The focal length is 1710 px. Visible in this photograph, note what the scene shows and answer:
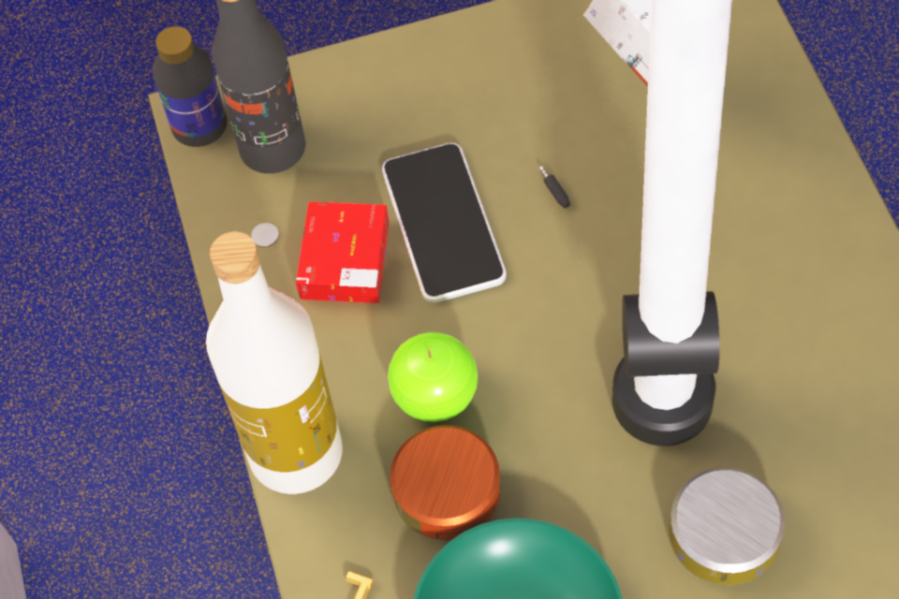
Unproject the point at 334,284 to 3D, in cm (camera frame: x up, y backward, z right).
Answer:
(1.3, -141.5, -9.5)

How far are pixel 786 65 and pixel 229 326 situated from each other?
0.627 meters

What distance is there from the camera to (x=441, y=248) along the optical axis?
4.758 ft

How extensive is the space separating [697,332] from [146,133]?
4.934 feet

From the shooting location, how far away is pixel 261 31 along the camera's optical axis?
4.508ft

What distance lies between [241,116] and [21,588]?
3.257ft

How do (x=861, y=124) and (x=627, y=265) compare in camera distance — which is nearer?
(x=627, y=265)

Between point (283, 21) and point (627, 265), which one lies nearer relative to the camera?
point (627, 265)

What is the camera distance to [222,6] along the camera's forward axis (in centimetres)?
134.2

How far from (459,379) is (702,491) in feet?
0.674

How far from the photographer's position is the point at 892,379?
1372mm

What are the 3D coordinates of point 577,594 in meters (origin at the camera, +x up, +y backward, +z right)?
(-0.222, -1.287, 0.096)

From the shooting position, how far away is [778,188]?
147.1 centimetres

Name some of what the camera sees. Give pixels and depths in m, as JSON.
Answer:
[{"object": "coin", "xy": [265, 235], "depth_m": 1.474}, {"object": "bottle", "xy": [271, 374], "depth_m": 1.188}]

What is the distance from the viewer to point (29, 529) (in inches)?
88.98

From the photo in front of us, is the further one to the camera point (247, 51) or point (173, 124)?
point (173, 124)

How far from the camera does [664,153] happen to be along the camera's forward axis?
110.0cm

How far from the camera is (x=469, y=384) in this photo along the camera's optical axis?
134.0cm
